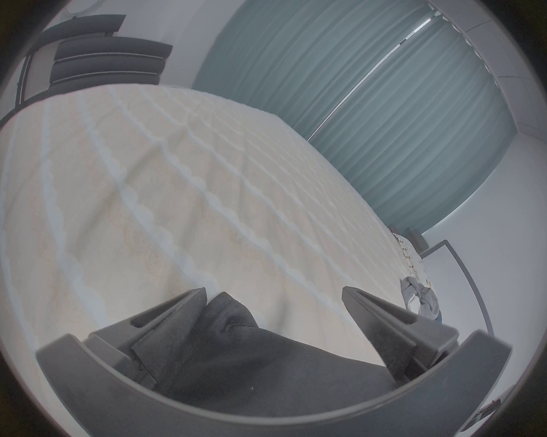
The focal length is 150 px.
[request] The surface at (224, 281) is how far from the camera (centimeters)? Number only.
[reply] 12.5
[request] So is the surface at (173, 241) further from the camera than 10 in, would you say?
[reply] No
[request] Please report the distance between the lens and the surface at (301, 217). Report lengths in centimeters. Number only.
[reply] 27.2
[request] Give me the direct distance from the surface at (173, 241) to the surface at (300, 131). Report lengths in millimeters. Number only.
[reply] 1514
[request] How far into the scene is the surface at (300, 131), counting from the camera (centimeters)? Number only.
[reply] 130.1
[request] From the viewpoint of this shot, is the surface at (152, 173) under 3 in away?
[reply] No
